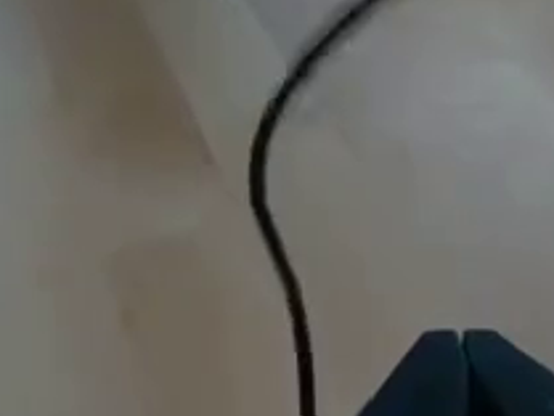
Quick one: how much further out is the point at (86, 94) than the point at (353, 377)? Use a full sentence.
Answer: The point at (86, 94) is more remote from the camera than the point at (353, 377) by 103 mm.
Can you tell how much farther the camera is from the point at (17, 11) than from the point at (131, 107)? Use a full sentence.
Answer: Seen from the camera, the point at (17, 11) lies further off than the point at (131, 107) by about 56 mm.
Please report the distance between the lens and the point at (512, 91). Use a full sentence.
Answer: Seen from the camera, the point at (512, 91) lies at a depth of 326 mm.
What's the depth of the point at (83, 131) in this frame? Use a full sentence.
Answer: The distance between the lens and the point at (83, 131) is 305 mm.
